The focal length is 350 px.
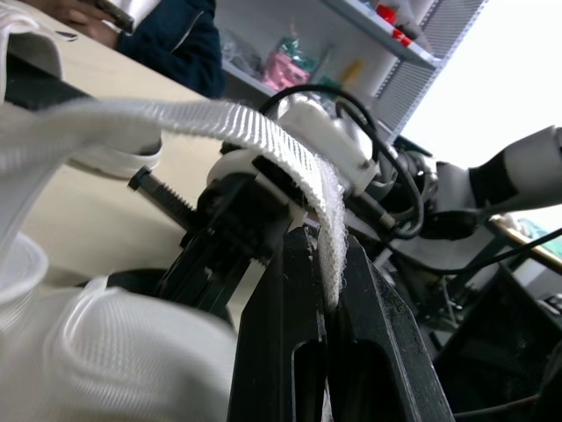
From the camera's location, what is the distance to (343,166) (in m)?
0.16

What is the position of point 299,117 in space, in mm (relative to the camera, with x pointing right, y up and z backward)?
(8, 41, -152)

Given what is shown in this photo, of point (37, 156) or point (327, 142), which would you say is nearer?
point (37, 156)

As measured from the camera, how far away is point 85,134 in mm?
71

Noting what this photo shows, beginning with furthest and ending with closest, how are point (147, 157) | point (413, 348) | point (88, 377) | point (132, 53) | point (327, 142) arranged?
point (132, 53) → point (147, 157) → point (327, 142) → point (88, 377) → point (413, 348)

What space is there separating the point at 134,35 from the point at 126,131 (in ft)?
3.06

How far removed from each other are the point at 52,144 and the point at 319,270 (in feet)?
0.20

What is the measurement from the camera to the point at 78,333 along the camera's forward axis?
89 millimetres

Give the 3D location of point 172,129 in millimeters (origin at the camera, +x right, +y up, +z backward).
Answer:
(-22, 16, -68)

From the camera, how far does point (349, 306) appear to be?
0.06 meters

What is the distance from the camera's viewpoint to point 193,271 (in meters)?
0.17

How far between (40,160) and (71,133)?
12 millimetres

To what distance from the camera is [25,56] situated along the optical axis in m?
0.30

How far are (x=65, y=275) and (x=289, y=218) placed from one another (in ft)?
0.42

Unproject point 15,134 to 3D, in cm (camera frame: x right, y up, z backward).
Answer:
(-5.7, 1.6, -7.3)

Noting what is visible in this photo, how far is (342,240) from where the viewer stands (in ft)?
0.23

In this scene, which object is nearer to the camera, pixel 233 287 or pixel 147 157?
pixel 233 287

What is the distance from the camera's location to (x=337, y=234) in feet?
0.22

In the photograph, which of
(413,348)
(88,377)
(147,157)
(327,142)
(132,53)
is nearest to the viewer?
(413,348)

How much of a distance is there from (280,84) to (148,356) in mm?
1523

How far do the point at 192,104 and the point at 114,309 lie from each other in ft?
0.22

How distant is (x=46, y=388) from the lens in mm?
83

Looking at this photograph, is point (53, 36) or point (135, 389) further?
point (53, 36)
